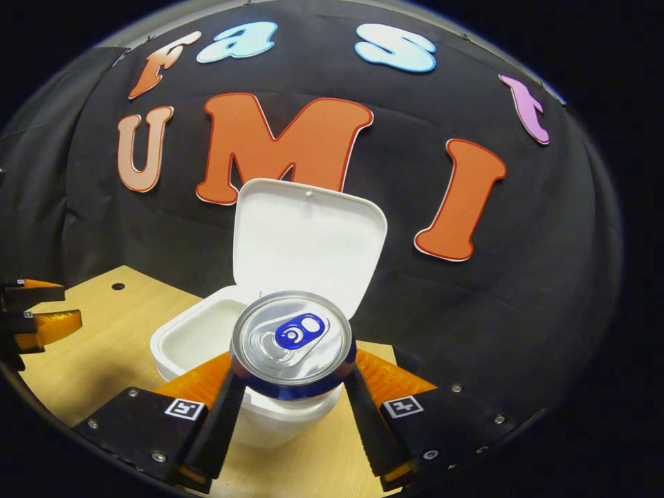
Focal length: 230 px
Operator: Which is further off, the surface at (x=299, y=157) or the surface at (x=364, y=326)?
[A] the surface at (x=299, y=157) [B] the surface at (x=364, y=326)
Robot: [B] the surface at (x=364, y=326)
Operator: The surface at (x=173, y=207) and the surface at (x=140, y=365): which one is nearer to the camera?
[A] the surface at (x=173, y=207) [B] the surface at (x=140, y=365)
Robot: [B] the surface at (x=140, y=365)
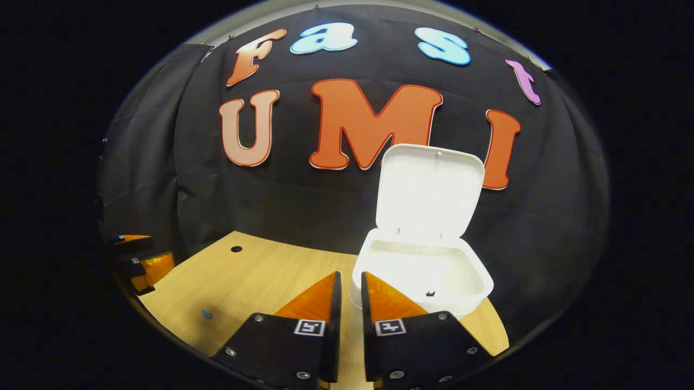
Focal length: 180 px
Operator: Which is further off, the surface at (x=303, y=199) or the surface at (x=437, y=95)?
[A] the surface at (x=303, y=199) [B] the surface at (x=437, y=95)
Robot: [A] the surface at (x=303, y=199)
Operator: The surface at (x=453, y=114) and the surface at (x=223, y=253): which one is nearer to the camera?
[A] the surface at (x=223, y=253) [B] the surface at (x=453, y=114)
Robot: [B] the surface at (x=453, y=114)
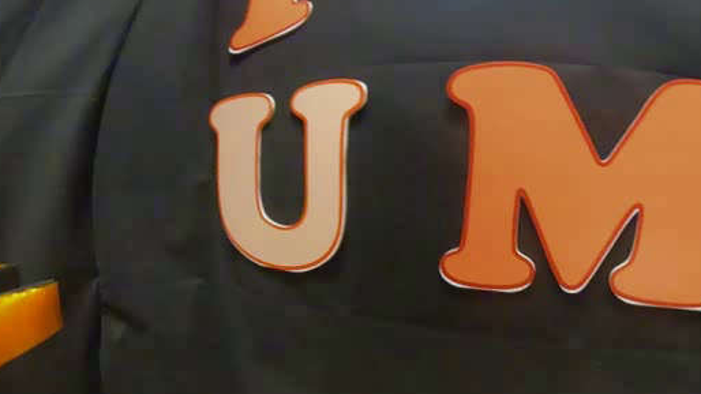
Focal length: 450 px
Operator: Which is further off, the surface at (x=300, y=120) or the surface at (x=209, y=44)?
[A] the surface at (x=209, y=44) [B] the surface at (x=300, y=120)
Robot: [A] the surface at (x=209, y=44)
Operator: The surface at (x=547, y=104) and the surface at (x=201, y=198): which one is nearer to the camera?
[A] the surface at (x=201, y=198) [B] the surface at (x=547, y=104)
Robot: [B] the surface at (x=547, y=104)
